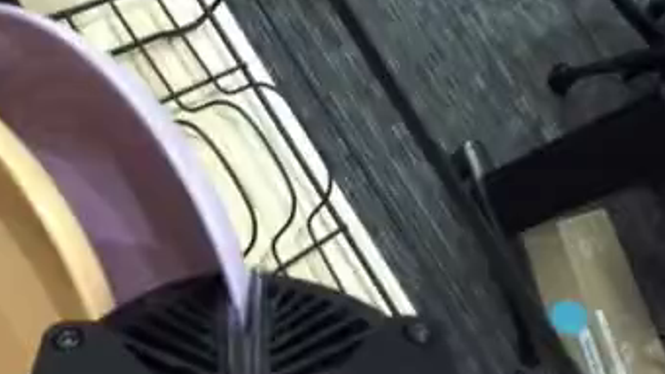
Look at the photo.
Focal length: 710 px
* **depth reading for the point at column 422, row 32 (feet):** 6.0
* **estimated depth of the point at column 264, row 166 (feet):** 1.4
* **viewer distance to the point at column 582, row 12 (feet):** 7.2
